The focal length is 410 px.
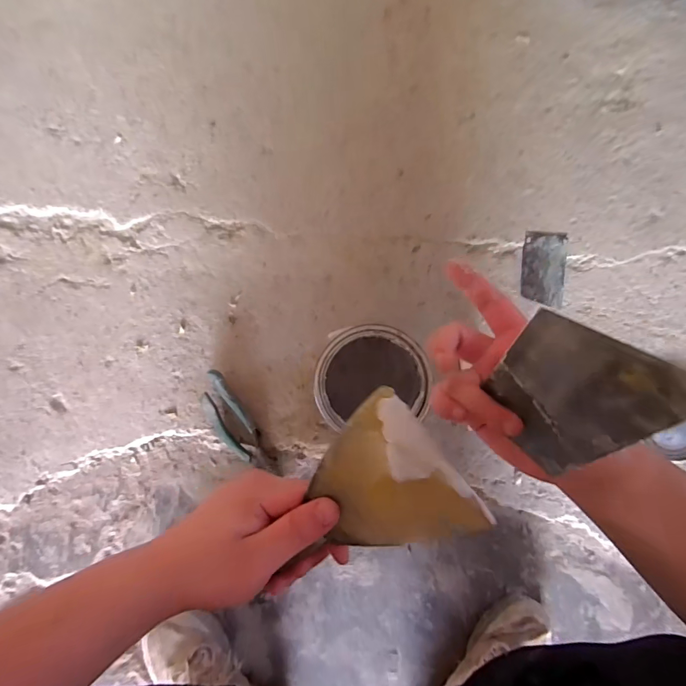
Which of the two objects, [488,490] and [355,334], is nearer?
[355,334]

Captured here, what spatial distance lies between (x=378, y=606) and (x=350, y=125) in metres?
0.81

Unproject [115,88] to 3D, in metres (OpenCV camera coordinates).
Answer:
(-0.396, -0.443, 0.719)

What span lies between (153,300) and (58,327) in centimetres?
16.4

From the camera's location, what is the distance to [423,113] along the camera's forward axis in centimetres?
71.3

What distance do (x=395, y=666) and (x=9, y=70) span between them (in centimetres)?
120.7

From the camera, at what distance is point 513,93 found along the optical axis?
0.71 metres

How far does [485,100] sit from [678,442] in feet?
2.17

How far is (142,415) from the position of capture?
67.6 centimetres

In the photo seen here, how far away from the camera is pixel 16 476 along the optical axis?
0.67 m

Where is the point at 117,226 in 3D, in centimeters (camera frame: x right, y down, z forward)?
(-38.5, -19.8, 70.4)

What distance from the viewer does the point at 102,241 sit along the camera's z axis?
0.70 metres

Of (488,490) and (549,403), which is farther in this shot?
(488,490)

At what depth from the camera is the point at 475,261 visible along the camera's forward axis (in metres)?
0.70

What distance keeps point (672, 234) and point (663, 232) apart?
0.01 m

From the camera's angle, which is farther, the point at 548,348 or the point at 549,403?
the point at 549,403

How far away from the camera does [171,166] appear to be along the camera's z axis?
71.3cm

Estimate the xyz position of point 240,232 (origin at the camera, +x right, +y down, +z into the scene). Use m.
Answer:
(-0.173, -0.188, 0.701)

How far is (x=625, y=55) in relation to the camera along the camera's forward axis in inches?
28.30

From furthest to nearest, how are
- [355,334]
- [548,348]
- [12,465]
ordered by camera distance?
[12,465] → [355,334] → [548,348]

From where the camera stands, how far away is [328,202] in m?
0.71

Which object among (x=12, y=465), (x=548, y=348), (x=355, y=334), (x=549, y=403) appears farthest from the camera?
(x=12, y=465)

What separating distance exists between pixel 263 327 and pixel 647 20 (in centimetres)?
86.3
